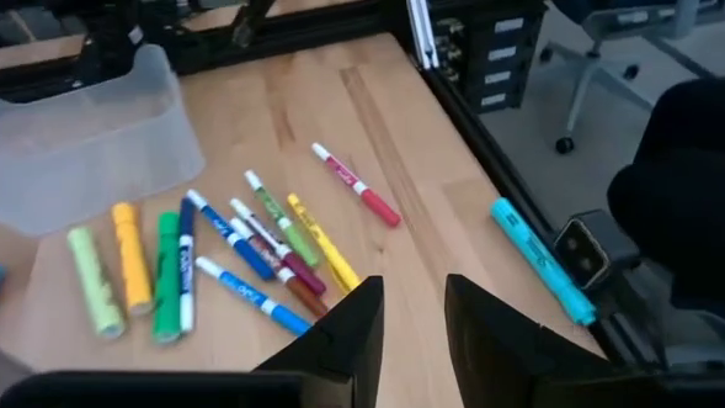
right of the claw: the yellow marker at [123, 211]? True or false? Answer: false
I need the distance between the fingertips and the brown marker at [291, 281]. Measure in m. No need to be exact. Answer: 0.22
Compute the distance along the gripper's forward axis from the finger tips to the yellow marker at [123, 211]. Measure in m. No need to be exact. Answer: 0.25
